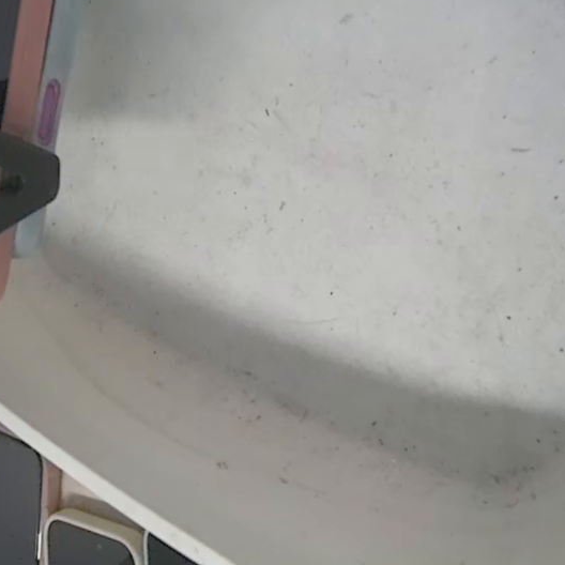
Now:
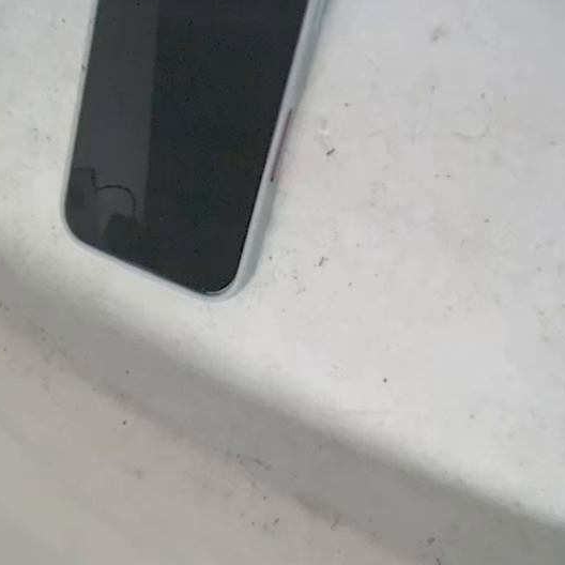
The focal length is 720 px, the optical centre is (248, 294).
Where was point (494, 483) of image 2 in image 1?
[420, 372]
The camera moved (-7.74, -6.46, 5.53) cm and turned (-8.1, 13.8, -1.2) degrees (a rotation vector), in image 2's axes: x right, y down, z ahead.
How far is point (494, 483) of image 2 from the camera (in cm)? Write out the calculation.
Same point in image 1: (420, 372)
Lens distortion: small, but non-square pixels can throw off triangulation
Depth by eye ≈ 22.0 cm
